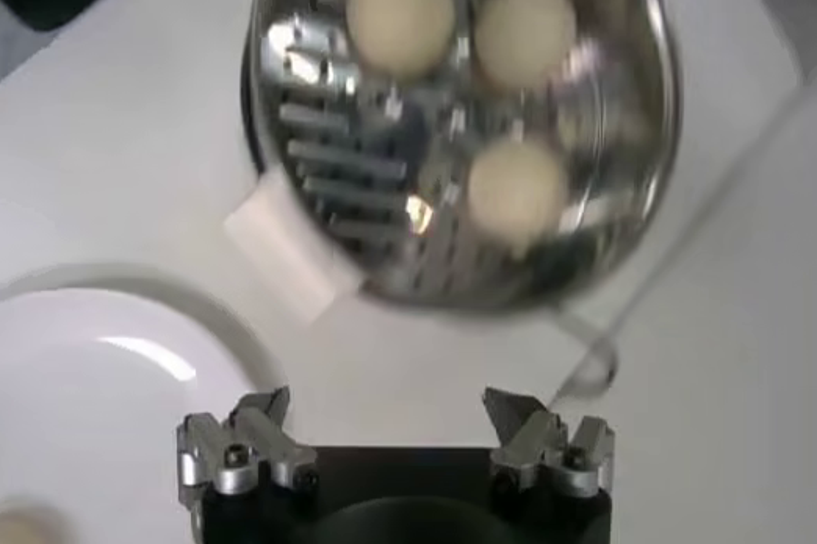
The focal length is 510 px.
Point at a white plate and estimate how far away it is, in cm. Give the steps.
Position in the image: (36, 410)
Endpoints: (54, 291), (54, 508)
Span in pixels = 508 - 291 = 217 px
True span ≈ 18.6 cm
Depth = focal length * true span / span in pixels = 510 * 18.6 / 217 = 43.7 cm
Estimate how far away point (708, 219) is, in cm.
62.9
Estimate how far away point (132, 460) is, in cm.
45.1
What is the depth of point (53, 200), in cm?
43.3
